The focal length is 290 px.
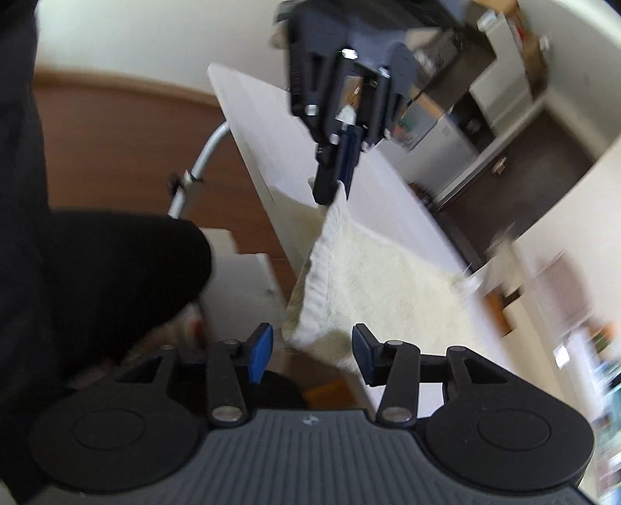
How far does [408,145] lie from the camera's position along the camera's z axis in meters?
2.246

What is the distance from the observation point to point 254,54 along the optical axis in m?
1.422

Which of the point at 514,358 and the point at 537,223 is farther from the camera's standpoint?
the point at 537,223

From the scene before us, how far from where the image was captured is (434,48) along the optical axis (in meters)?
1.663

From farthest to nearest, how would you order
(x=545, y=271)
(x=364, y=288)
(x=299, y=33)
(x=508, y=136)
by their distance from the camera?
(x=508, y=136)
(x=545, y=271)
(x=364, y=288)
(x=299, y=33)

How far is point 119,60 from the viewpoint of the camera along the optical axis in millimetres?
1066

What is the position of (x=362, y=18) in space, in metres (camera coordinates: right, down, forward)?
(0.030, -0.142, 0.121)

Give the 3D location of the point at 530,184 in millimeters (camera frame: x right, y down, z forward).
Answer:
(2534, -912, 2533)

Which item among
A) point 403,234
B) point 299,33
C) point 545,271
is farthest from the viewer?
point 545,271

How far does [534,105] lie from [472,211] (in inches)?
64.00

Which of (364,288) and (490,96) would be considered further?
(490,96)

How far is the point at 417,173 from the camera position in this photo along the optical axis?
2.670 m

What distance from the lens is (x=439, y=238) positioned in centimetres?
45.9

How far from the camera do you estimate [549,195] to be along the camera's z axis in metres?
2.361

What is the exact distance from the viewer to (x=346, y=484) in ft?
0.121

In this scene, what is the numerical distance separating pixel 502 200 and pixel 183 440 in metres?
3.635

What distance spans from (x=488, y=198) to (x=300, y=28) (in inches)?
140.64

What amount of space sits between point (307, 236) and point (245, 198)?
1.091 meters

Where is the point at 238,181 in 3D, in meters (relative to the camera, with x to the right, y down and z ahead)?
(-0.333, -0.381, 1.271)

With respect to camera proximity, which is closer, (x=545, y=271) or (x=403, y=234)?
(x=403, y=234)

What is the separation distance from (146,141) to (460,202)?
332.4 centimetres

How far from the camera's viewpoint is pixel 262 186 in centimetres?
22.3

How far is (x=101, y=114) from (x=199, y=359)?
5.141 ft
